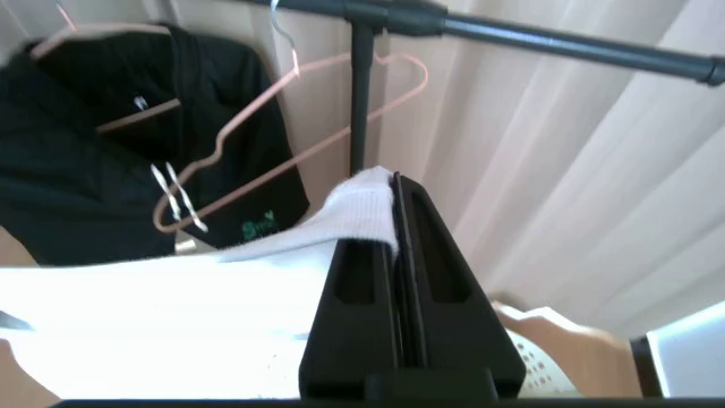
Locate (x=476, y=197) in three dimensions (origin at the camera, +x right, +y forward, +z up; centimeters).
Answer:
(28.1, 90.7, 1.7)

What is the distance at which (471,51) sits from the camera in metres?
0.637

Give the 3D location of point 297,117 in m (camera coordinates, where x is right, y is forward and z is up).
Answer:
(-0.137, 0.797, 0.188)

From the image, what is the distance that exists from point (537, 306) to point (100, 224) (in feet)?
4.341

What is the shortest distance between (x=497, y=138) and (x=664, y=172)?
32.5cm

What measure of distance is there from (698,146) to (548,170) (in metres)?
0.243

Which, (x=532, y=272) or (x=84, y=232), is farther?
(x=532, y=272)

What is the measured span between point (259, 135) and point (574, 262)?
0.910m

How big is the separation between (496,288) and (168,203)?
1.072 metres

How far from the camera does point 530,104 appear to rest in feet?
2.210

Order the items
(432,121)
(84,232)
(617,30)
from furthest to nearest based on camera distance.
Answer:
(432,121), (84,232), (617,30)

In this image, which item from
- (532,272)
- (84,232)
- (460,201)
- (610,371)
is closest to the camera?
(84,232)

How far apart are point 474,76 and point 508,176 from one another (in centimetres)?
26.4

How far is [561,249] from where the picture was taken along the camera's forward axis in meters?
1.001

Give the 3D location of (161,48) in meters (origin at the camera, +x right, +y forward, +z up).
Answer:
(-0.284, 0.523, 0.223)

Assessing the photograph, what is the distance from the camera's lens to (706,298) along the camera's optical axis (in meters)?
1.029

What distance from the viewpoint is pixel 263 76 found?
64.0 cm

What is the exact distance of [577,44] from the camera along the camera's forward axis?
31.6 cm

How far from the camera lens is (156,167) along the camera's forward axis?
57.5cm

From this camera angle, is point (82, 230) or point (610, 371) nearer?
point (82, 230)

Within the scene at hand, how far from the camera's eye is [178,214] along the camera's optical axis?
2.202 feet

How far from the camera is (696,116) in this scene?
0.613 metres

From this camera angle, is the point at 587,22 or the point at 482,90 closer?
the point at 587,22
